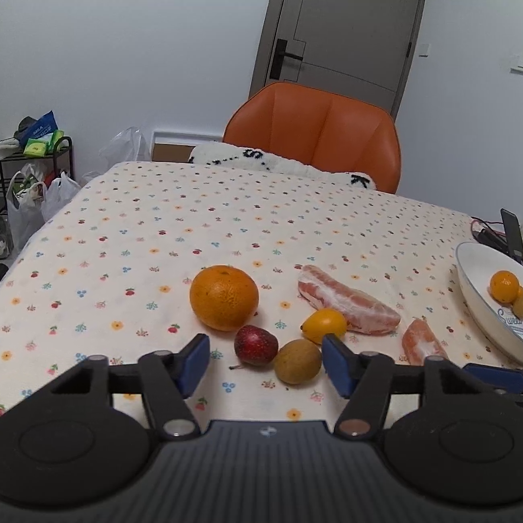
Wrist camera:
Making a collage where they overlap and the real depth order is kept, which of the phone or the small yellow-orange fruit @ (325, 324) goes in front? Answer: the small yellow-orange fruit
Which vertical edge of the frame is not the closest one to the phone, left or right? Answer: left
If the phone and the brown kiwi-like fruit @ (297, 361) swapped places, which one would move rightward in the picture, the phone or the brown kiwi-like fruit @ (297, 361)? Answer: the brown kiwi-like fruit
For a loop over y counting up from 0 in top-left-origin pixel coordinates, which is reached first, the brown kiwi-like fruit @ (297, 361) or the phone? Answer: the phone
